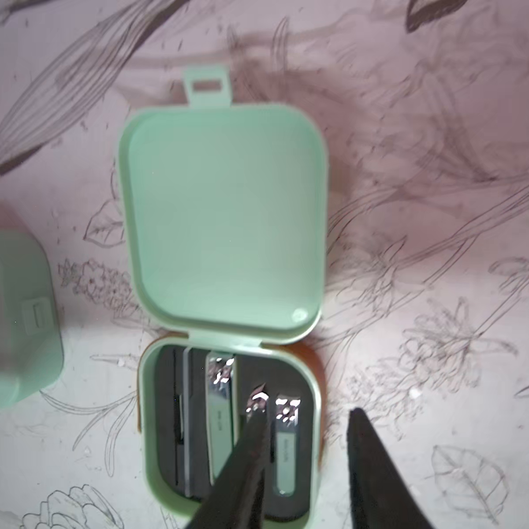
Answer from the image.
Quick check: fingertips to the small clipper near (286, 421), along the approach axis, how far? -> 4.7cm
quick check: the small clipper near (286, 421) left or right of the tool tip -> Left
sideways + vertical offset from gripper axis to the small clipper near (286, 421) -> Left: 1.3cm, down: 6.1cm
